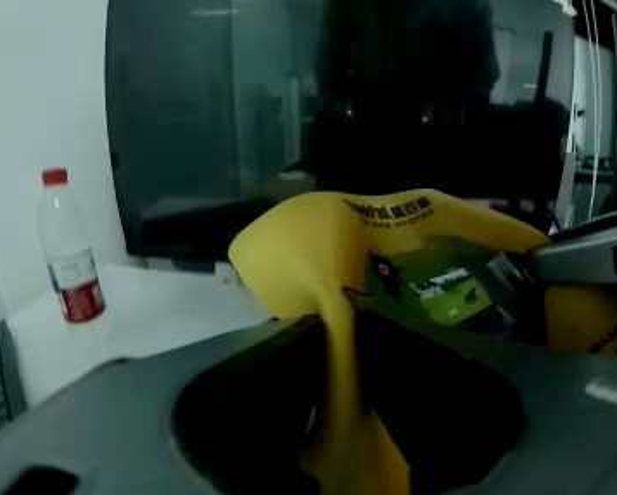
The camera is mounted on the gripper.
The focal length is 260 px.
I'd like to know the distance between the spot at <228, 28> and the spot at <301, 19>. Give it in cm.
7.7
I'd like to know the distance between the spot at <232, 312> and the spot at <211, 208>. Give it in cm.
17.4
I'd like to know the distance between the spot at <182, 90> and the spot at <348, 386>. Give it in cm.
30.1
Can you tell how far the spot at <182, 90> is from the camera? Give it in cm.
23.7
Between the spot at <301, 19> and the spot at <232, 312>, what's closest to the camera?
spot at <301, 19>
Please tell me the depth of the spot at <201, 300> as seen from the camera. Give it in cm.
42.4
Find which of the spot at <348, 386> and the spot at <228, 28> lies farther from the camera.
spot at <228, 28>
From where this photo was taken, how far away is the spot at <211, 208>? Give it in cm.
29.9
